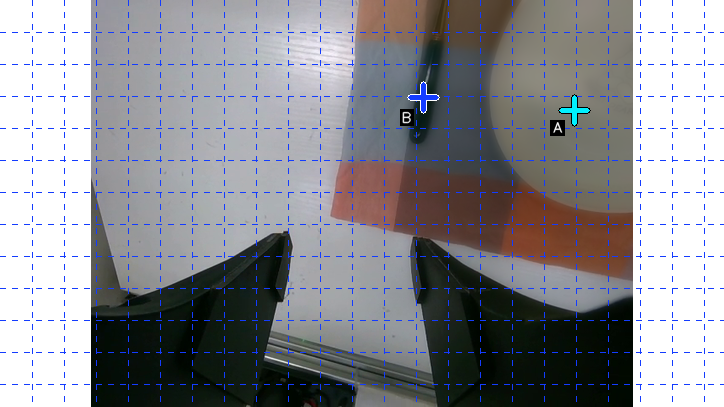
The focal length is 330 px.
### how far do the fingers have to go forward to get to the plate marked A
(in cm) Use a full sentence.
To be level with the plate marked A, the gripper must still advance 14.0 centimetres.

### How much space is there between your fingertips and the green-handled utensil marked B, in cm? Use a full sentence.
Right now, the green-handled utensil marked B is 17.2 centimetres from the gripper tips.

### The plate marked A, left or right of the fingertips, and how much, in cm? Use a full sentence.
The off-center distance of the plate marked A from the gripper centerline is 17.0 centimetres to the right.

